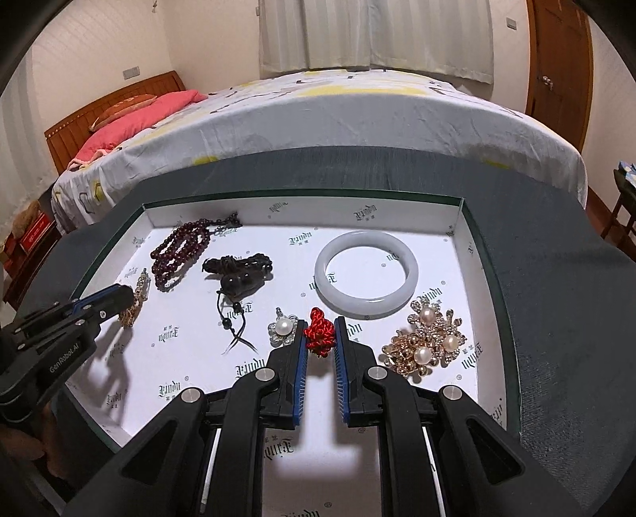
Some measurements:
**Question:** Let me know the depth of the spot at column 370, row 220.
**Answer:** 18.8 cm

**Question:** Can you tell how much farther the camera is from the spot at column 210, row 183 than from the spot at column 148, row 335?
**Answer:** 19.2 cm

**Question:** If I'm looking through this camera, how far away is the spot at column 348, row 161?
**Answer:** 32.5 cm

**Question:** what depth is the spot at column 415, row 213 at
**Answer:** 17.5 cm

